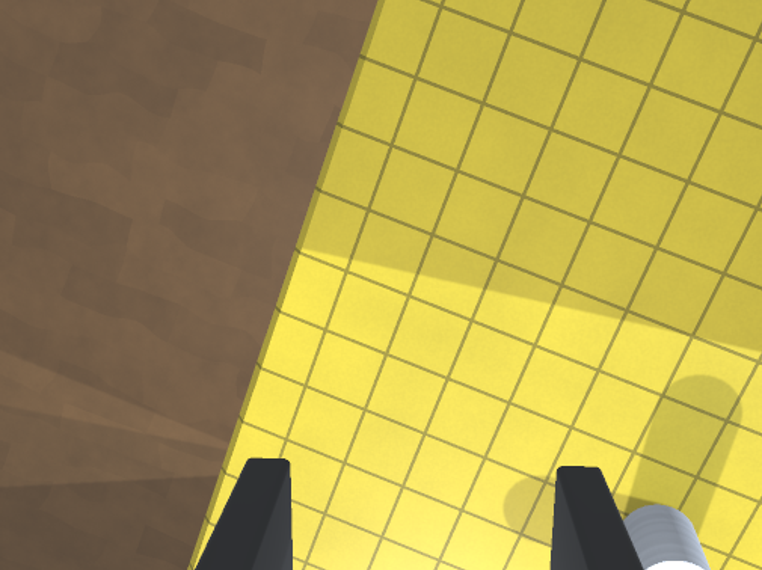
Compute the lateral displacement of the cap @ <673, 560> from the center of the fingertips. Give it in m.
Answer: 0.056m to the right, more or less.
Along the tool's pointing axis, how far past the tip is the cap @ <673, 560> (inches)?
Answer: Around 1.7in forward.
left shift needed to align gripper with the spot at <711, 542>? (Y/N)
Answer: N
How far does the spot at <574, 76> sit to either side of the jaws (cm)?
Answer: Should be 3.3cm to the right.
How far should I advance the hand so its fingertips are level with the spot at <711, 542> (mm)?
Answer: 64mm from the fingertips.
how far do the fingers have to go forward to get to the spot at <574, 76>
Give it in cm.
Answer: Something like 6.8cm.
